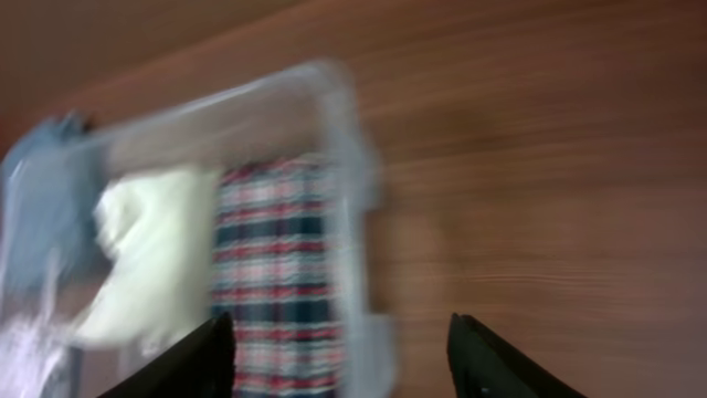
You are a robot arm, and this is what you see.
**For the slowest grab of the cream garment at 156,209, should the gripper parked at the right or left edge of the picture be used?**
right

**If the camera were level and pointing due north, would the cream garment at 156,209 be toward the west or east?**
west

